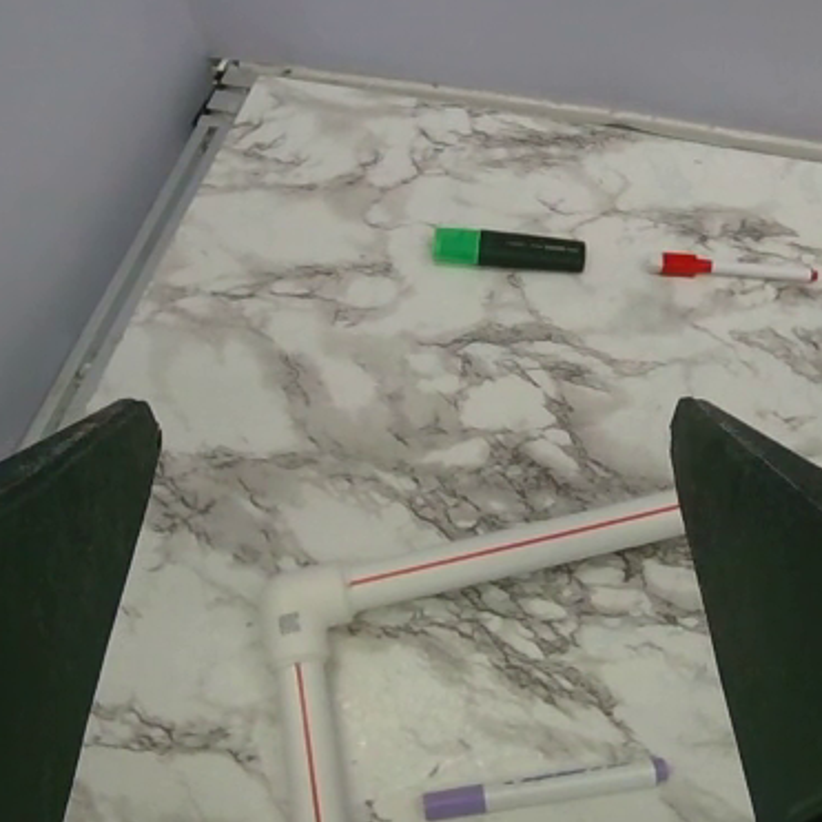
In this image, the depth of the purple marker at (539,789) is roughly 43cm.
The left/right gap between the gripper fingers and the purple marker at (539,789) measures 5cm right.
